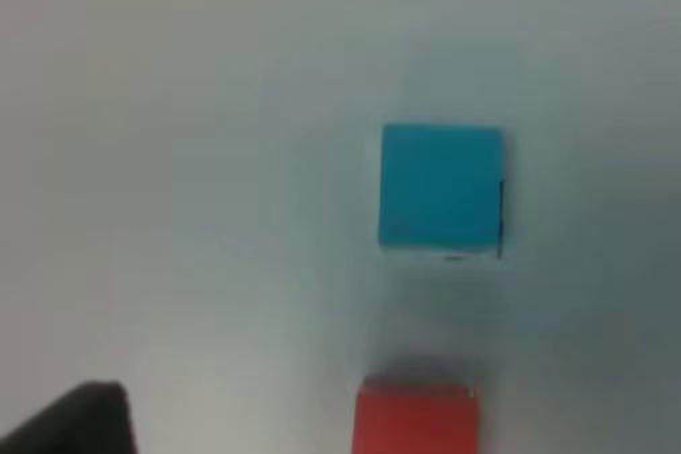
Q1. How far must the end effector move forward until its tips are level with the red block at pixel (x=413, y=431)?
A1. About 11.9 cm.

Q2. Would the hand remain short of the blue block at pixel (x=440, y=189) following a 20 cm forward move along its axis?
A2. No.

